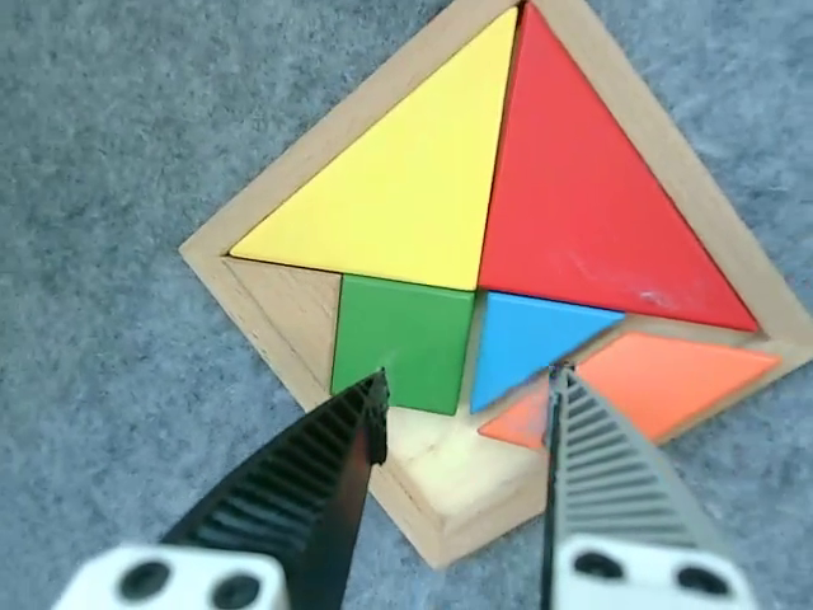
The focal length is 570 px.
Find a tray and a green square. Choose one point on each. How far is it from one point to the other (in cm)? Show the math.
Tray: at (281, 303), depth ≈ 15.7 cm
Green square: at (400, 345), depth ≈ 15.3 cm
Difference in the image plane ≈ 3.5 cm
Depth difference = 15.7 − 15.3 = 0.4 cm
Total distance = √(difference in the image plane² + depth difference²) = √(3.5² + 0.4²) = 3.5 cm
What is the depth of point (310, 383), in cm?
16.1
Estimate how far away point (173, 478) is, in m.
0.184
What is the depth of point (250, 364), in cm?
17.2
